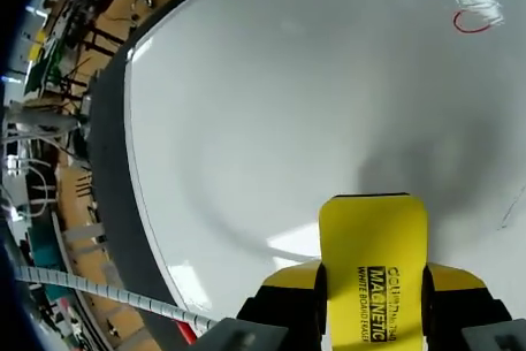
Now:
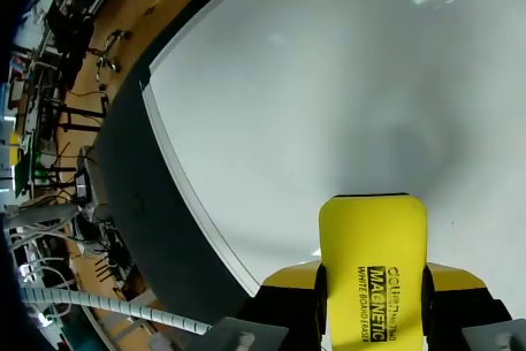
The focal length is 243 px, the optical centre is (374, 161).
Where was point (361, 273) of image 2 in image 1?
moved
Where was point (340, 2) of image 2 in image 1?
[266, 29]
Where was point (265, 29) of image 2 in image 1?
[206, 43]
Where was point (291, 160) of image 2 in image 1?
[190, 168]
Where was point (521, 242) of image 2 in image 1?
hidden
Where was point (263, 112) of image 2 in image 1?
[183, 120]
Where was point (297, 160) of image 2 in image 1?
[193, 170]
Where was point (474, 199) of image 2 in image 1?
hidden
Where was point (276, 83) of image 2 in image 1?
[197, 99]
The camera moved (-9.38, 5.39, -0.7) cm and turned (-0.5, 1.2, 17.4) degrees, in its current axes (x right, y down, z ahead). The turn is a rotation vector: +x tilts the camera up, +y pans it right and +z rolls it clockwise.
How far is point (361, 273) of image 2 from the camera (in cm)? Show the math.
In image 1: it moved, so can't triangulate
Depth ≈ 9.9 cm
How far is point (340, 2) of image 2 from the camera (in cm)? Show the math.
In image 1: (266, 29)
Lens distortion: too large to triangulate
Depth ≈ 17.1 cm
